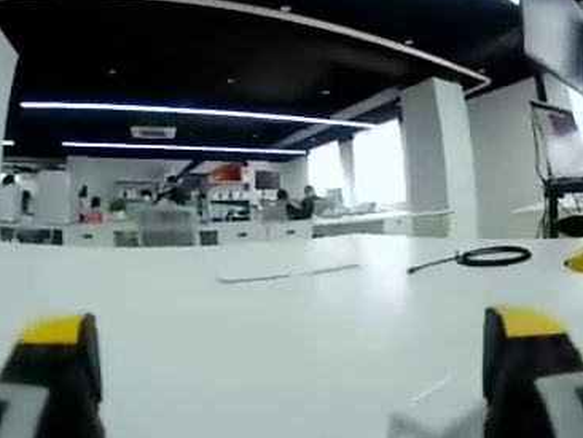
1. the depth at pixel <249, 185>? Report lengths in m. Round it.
6.3 meters.
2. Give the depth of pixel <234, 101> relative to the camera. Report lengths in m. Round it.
5.0 meters.
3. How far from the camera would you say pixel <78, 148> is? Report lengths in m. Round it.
5.3 meters.
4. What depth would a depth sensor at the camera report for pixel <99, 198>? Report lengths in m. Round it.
5.6 meters.
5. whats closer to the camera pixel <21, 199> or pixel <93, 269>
Pixel <93, 269>.
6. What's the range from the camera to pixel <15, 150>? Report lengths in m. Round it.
5.0 meters.
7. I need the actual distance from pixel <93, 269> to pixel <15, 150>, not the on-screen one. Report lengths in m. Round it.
6.8 meters.
